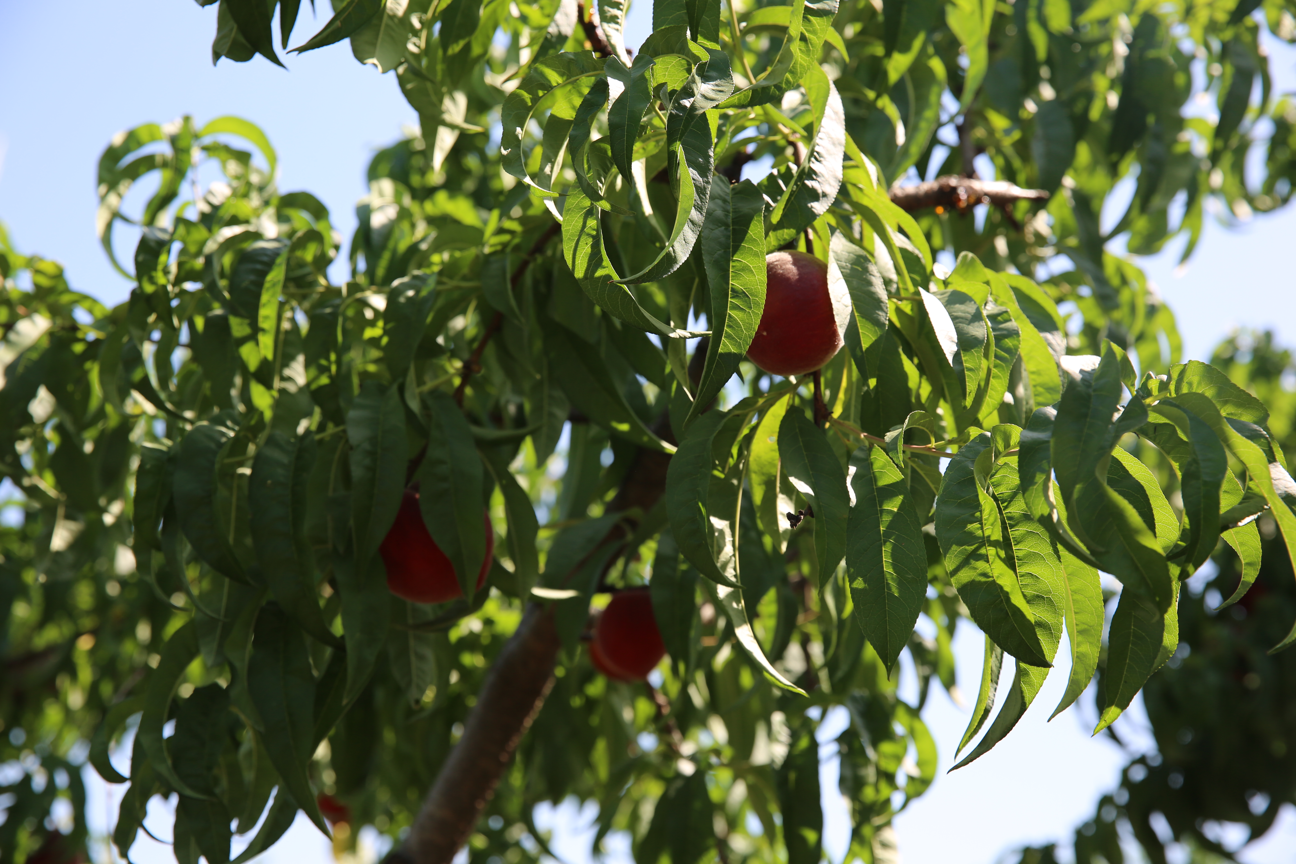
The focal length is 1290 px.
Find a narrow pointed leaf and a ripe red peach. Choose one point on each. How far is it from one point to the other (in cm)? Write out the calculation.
Narrow pointed leaf: pixel (731, 281), depth ≈ 58.1 cm
Ripe red peach: pixel (795, 316), depth ≈ 65.9 cm
Difference in the image plane ≈ 3.8 cm
Depth difference = 65.9 - 58.1 = 7.8 cm
Total distance = sqrt(difference in the image plane^2 + depth difference^2) = sqrt(3.8^2 + 7.8^2) = 8.7 cm
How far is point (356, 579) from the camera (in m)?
0.739
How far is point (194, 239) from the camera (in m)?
0.901
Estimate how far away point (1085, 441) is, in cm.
52.5
